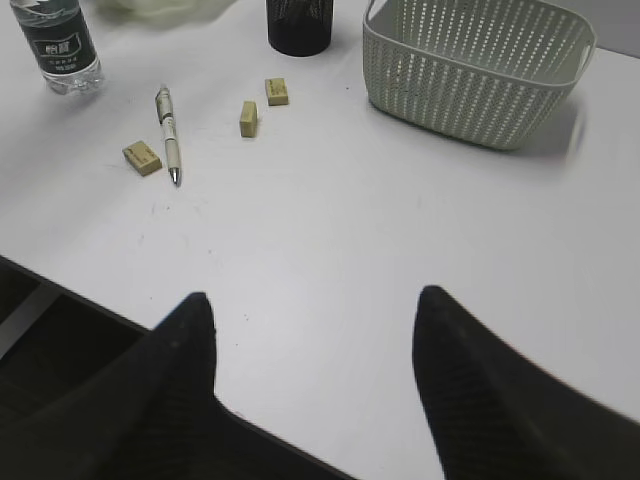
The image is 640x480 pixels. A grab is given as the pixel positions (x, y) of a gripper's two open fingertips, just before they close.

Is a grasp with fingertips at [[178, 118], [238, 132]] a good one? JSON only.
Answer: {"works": false, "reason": "finger_hits_object"}

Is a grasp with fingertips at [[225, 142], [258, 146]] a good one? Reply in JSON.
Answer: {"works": false, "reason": "misses"}

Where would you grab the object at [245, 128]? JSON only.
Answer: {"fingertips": [[232, 122], [267, 124]]}

